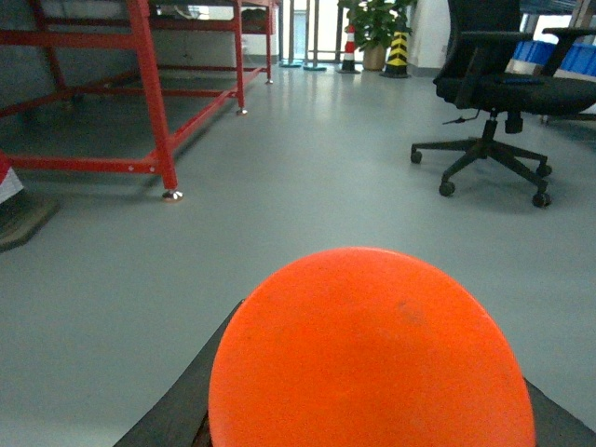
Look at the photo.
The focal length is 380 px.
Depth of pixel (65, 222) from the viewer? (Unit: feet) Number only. 4.2
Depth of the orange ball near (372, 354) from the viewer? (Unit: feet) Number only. 0.2
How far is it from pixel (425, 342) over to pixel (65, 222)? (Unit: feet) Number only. 4.9
